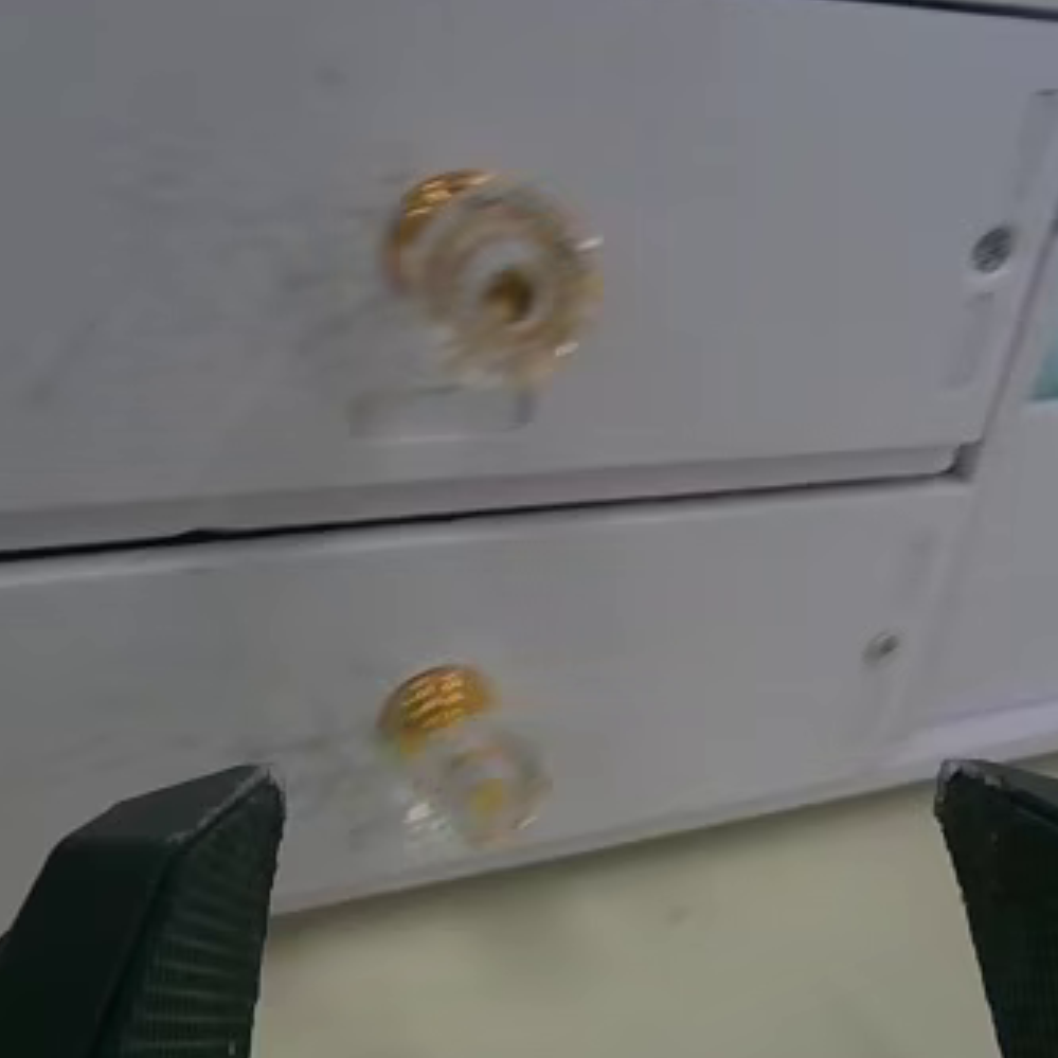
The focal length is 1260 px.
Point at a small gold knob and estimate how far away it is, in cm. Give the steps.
Location: (484, 255)
Endpoints: (436, 326), (555, 207)
Apparent size = sqrt((555 - 436)^2 + (326 - 207)^2) = 168 px
Actual size ≈ 1.6 cm
Depth = focal length * actual size / apparent size = 1260 * 1.6 / 168 = 12.0 cm
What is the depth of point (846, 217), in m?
0.134
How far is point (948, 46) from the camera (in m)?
0.129
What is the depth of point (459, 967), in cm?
15.6
